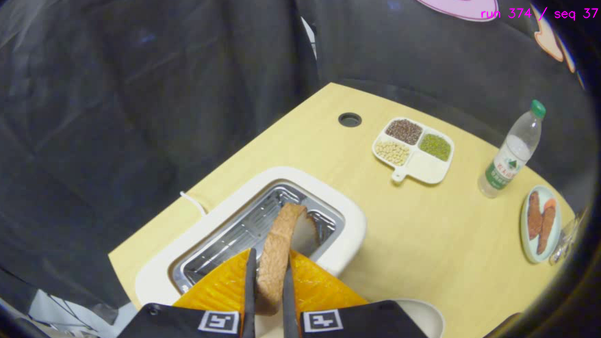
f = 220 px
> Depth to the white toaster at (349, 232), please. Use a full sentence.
The z-distance from the camera to the white toaster at (349, 232) is 6.0 inches.
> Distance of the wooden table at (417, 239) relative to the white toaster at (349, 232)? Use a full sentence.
Measured in 3D, the distance from the white toaster at (349, 232) to the wooden table at (417, 239) is 8.5 inches.
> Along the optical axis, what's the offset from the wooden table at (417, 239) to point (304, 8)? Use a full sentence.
Seen from the camera, point (304, 8) lies further off than the wooden table at (417, 239) by about 8.3 inches.
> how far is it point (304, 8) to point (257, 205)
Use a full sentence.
The 3D distance between point (304, 8) and point (257, 205) comes to 26.3 inches.
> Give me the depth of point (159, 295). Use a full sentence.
Point (159, 295) has a depth from the camera of 4.6 inches.
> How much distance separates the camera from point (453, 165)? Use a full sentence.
From the lens, point (453, 165) is about 14.6 inches away.
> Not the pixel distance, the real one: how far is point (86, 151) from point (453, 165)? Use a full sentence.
In the real scene, point (86, 151) and point (453, 165) are separated by 32.5 inches, point to point.
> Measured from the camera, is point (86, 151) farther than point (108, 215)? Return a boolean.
False
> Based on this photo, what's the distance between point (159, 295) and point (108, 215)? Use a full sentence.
A string stretched from point (159, 295) to point (108, 215) would measure 22.9 inches.
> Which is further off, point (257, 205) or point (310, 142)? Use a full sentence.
From the camera's viewpoint, the farther of point (257, 205) and point (310, 142) is point (310, 142).
